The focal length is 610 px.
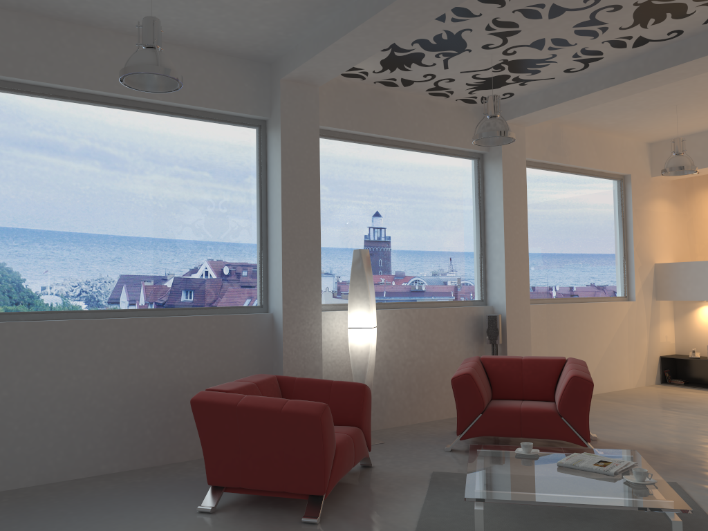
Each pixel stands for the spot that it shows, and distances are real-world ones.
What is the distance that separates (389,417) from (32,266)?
3.57m

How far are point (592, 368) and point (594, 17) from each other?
4781mm

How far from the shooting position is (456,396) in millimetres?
5248

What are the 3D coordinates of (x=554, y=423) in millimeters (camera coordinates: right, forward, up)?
(1636, 4994, -1287)

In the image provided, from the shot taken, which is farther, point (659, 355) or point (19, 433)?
point (659, 355)

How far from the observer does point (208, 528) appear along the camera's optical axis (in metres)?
3.61

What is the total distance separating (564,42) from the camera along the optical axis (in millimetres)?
5279

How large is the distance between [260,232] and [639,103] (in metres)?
4.64

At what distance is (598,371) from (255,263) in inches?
197

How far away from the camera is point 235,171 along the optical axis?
220 inches

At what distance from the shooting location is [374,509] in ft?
12.7

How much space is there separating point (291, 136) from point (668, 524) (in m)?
4.09

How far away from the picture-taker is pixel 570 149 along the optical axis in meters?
7.99

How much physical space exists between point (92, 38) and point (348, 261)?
299cm

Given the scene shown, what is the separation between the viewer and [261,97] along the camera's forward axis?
5.62 m

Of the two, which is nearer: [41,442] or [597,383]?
[41,442]

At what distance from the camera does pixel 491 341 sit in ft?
22.2

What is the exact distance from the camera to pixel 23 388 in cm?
447

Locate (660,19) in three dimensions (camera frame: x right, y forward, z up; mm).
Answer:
(2431, 4860, 1948)

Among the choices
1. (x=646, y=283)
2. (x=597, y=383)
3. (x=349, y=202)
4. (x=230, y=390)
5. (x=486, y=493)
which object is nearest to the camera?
(x=486, y=493)

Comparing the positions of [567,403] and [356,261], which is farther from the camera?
[356,261]

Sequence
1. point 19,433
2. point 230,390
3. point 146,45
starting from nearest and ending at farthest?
point 146,45 → point 230,390 → point 19,433

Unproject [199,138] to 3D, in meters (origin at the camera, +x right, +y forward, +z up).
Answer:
(-1.36, 5.41, 1.12)
